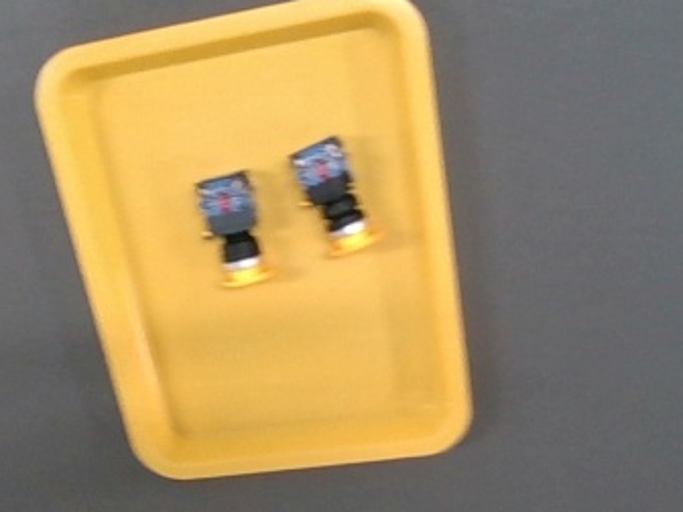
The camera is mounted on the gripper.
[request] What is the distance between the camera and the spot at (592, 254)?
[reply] It's about 57.7 cm away.
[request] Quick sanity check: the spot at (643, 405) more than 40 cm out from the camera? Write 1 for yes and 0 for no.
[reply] 1
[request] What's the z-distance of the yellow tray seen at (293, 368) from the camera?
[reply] That's 61.0 cm.
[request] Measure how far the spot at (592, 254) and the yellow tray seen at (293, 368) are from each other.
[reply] About 23.4 cm.
